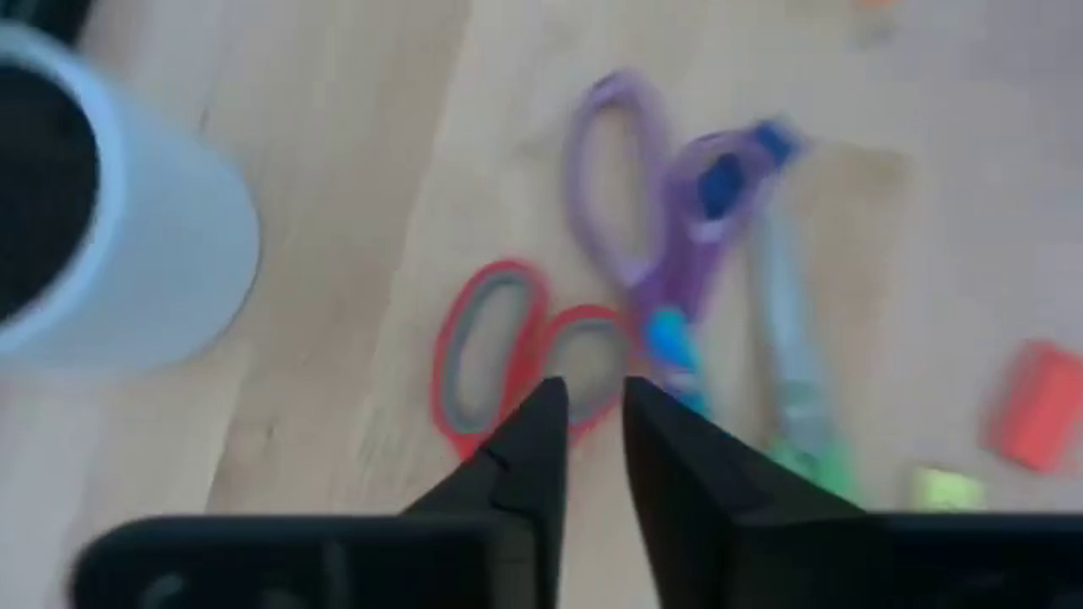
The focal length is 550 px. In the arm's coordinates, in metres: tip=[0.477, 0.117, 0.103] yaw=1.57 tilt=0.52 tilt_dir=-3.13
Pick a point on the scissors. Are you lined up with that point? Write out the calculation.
Scissors: pixel (559, 345)
Where the gripper would land: (575, 405)
Error right in the picture ≈ -0.006 m
Error up in the picture ≈ 0.023 m
Picture right, in the arm's axes = (cos(yaw), sin(yaw)) = (cos(1.57), sin(1.57)) = (0.001, 1.000)
Picture up, in the arm's axes = (-sin(yaw), cos(yaw)) = (-1.000, 0.001)
Move = error right × picture right + error up × picture up = -0.006 × (0.001, 1.000) + 0.023 × (-1.000, 0.001) = (-0.023, -0.006) m
Target = tip + move = (0.477, 0.117) + (-0.023, -0.006) = (0.454, 0.111) m
Distance to move = √((-0.023)² + (-0.006)²) = 0.024 m
Lined up (within 0.02 m)? 0.024 ≥ 0.02, so no
